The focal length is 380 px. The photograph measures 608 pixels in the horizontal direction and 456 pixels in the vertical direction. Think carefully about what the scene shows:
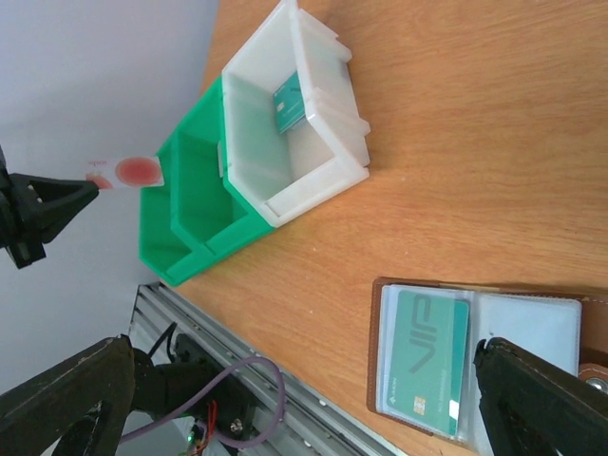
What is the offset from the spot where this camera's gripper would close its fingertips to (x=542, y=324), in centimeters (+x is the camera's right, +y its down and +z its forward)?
(13.0, 2.0, 10.4)

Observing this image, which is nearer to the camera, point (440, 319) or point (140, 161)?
point (440, 319)

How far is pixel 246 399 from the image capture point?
1.308 feet

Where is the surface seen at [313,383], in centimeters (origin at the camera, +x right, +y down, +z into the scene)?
(1.1, 14.7, 34.5)

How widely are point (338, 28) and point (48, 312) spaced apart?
62.6 centimetres

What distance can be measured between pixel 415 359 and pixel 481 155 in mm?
151

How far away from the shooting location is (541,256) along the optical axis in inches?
8.75

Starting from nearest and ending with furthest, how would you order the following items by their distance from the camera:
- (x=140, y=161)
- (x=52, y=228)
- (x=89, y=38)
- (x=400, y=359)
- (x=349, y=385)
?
(x=400, y=359)
(x=349, y=385)
(x=52, y=228)
(x=140, y=161)
(x=89, y=38)

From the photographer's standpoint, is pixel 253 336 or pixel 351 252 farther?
pixel 253 336

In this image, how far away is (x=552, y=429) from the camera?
0.07 meters

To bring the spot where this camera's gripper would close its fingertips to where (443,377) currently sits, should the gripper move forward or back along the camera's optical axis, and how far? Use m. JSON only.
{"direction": "forward", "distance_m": 0.149}

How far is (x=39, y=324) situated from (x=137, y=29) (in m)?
0.52

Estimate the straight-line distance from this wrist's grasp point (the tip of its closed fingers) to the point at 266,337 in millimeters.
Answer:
326

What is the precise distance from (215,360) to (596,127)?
0.44 m

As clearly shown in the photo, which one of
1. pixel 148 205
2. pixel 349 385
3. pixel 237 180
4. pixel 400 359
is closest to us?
pixel 400 359

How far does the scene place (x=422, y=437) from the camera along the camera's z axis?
10.24 inches

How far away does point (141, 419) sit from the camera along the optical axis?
1.401 feet

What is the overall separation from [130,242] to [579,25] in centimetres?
68.1

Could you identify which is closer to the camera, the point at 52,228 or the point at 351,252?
the point at 351,252

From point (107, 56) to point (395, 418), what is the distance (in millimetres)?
664

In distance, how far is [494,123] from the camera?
0.841ft

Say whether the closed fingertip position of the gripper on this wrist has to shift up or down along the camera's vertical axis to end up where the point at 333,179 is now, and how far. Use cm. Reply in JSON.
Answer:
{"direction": "up", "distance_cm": 7.2}

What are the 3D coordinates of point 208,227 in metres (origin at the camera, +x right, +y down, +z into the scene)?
(-0.113, 0.003, 0.457)

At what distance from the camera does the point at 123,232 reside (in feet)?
2.20

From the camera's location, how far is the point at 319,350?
346 mm

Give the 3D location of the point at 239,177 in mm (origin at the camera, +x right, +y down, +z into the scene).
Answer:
(-58, -46, 355)

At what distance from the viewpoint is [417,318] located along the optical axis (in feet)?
0.87
